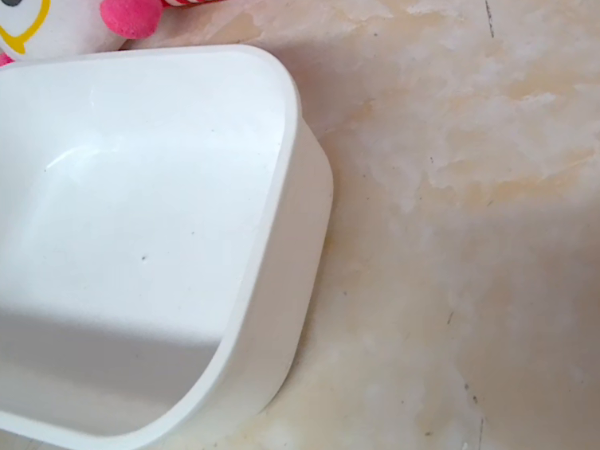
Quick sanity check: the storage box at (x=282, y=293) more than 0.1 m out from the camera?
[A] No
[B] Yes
[B] Yes
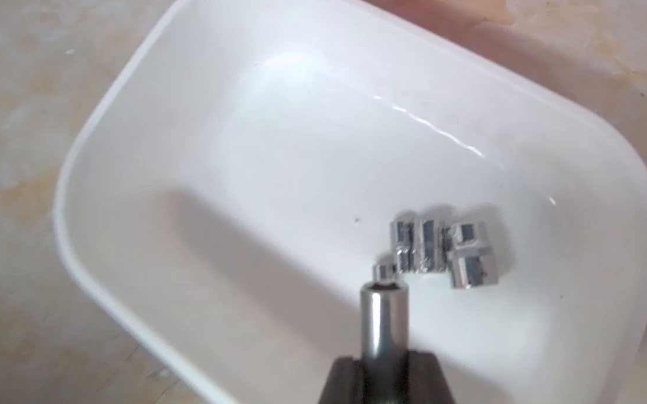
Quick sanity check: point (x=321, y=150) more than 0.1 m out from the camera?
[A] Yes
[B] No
[A] Yes
